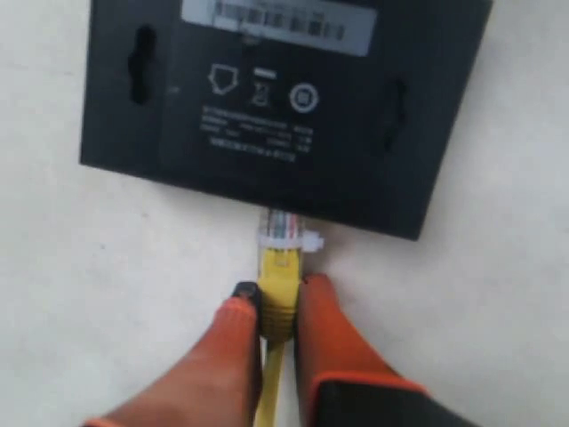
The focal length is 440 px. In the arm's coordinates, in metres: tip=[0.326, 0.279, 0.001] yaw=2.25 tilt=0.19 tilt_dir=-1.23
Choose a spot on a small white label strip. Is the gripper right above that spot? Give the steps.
Small white label strip: at (329, 26)
Going straight down, the gripper lands at: (281, 312)
Error right in the image ≈ 0.010 m
Error up in the image ≈ 0.073 m
Image right, in the arm's axes = (cos(yaw), sin(yaw)) = (cos(2.25), sin(2.25)) = (-0.628, 0.778)
Image up, in the arm's axes = (-sin(yaw), cos(yaw)) = (-0.778, -0.628)
Move = error right * image right + error up * image up = 0.010 * (-0.628, 0.778) + 0.073 * (-0.778, -0.628) = (-0.063, -0.038) m
Goal = tip + move = (0.326, 0.279) + (-0.063, -0.038) = (0.263, 0.241) m
Length of the move = sqrt((-0.063)^2 + (-0.038)^2) = 0.074 m
Lined up (within 0.02 m)? 0.074 >= 0.02, so no
